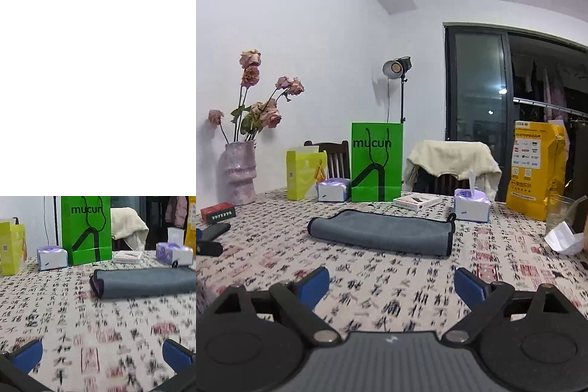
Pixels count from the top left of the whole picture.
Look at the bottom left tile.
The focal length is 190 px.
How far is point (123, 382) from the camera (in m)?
0.191
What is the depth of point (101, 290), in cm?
38.1
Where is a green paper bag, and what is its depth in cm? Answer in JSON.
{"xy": [86, 227], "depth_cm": 63.9}
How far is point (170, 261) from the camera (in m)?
0.635
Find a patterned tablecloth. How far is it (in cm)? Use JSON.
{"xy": [104, 328], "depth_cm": 29.1}
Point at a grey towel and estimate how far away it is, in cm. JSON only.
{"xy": [152, 283], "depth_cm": 39.7}
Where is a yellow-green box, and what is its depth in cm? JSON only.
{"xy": [11, 247], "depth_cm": 55.1}
